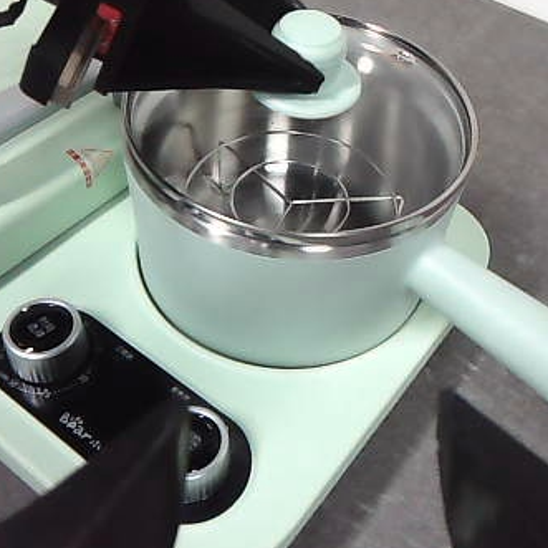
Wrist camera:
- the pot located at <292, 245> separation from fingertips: 0.164 m
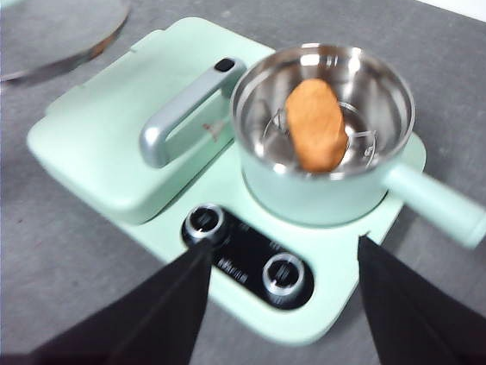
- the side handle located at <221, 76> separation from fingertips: 0.276 m
